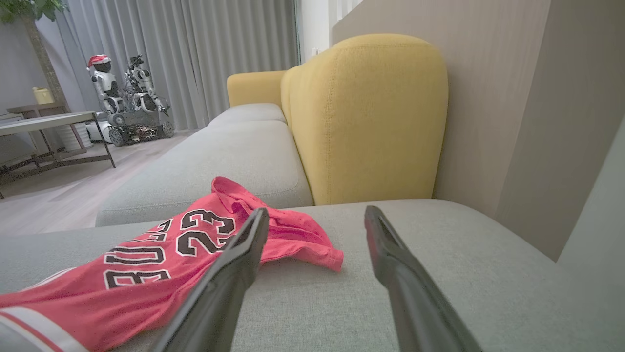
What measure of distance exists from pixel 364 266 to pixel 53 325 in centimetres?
30.8

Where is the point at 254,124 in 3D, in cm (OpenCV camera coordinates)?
(-33.5, -40.7, 137.9)

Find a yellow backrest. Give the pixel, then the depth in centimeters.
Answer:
[366,122], 51.8 centimeters

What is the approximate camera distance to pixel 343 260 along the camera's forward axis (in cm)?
31.3

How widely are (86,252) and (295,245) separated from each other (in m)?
0.330

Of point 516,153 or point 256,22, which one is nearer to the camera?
point 516,153

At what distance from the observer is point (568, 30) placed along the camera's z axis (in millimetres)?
345

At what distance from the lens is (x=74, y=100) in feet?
9.523

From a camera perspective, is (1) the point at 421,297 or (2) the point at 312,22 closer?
(1) the point at 421,297

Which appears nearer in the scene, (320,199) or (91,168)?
(320,199)

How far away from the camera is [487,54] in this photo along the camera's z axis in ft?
1.484

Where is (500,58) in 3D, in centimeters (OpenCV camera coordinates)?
(34.4, -25.1, 42.6)

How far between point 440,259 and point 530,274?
0.104 metres

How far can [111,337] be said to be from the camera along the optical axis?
21.1 centimetres

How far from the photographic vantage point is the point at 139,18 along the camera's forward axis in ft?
9.503

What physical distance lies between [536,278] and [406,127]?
14.31 inches

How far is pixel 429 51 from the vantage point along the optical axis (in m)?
0.499

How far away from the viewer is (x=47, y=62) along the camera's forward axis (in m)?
2.417

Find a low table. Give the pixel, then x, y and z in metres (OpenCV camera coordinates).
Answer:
[43, 122], at (-1.785, -0.488, 1.500)
